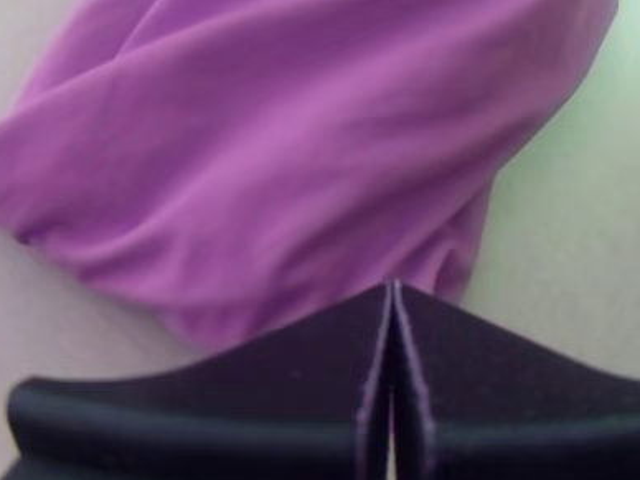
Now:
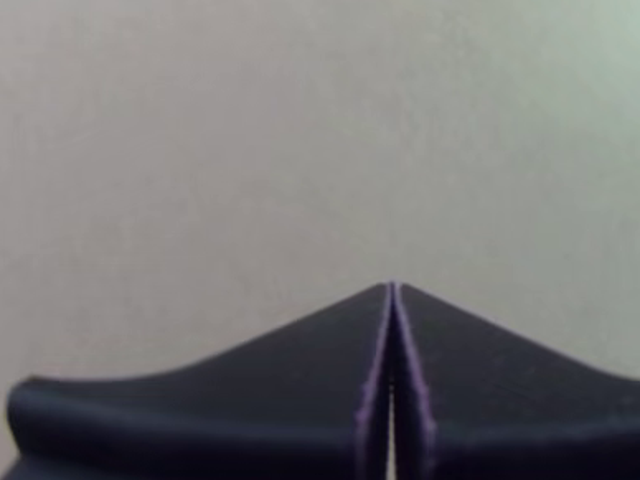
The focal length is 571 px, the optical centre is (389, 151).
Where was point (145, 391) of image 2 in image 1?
on the gripper
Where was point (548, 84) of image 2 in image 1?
hidden
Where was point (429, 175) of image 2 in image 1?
hidden
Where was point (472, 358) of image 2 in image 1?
on the gripper
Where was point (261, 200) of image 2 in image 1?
out of view
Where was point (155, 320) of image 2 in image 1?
out of view
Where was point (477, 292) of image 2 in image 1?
out of view
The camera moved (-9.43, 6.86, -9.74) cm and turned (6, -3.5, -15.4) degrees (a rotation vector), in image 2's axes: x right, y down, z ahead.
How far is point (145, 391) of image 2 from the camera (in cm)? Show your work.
Match in image 1: it moves with the camera, so can't triangulate
Depth by eye ≈ 4.4 cm
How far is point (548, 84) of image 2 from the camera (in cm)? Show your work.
Match in image 1: hidden, so can't triangulate
Depth by eye ≈ 30.2 cm
